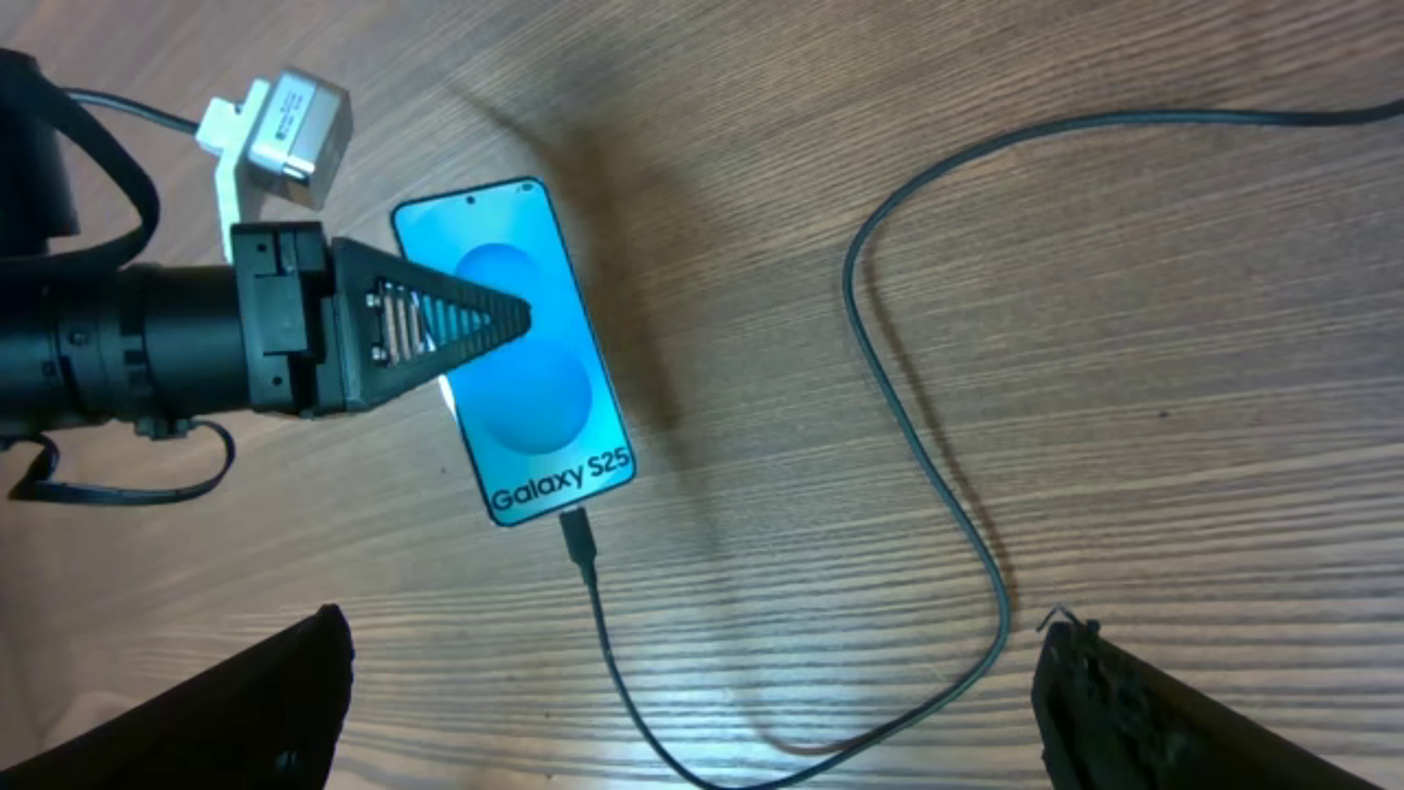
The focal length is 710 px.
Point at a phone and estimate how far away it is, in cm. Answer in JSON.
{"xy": [529, 396], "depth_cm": 31.4}
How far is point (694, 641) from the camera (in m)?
0.358
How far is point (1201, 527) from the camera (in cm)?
25.4
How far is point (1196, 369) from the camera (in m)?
0.248
